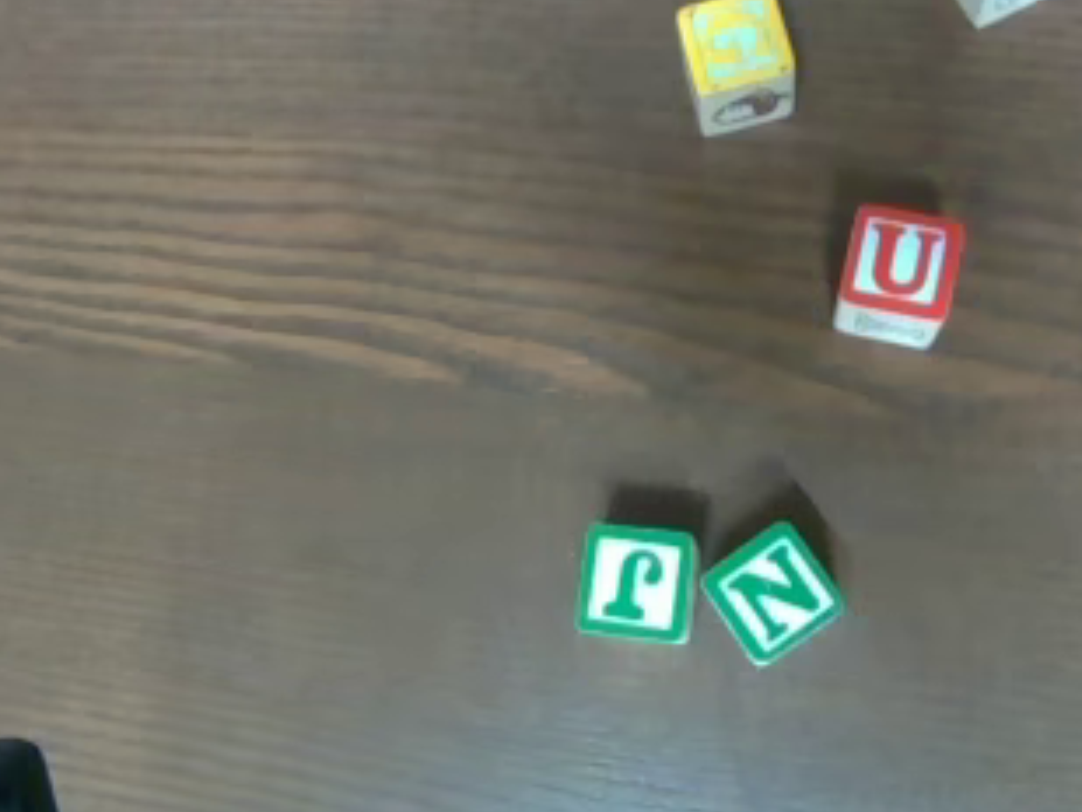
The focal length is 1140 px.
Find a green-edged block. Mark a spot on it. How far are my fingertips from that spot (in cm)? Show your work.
Where the fingertips would meet: pixel (584, 810), depth ≈ 9.5 cm
Green-edged block: pixel (772, 593), depth ≈ 30.8 cm
Forward = object depth - fingertip depth = 30.8 - 9.5 = 21.3 cm
Right of the fingertips ≈ 4.9 cm
Down from the fingertips ≈ 1.6 cm
Straight-line distance = √(forward² + right² + down²) = √(21.3² + 4.9² + 1.6²) = 21.9 cm
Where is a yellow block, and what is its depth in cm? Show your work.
Location: (733, 26)
Edges: (688, 54), (783, 28)
Apparent size = √((783 - 688)² + (54 - 28)²) = 98 px
Real size ≈ 2.9 cm
Depth = focal length × real size / apparent size = 1140 × 2.9 / 98 = 33.7 cm
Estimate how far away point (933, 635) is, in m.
0.329
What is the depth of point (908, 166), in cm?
35.8
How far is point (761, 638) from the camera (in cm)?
30.7
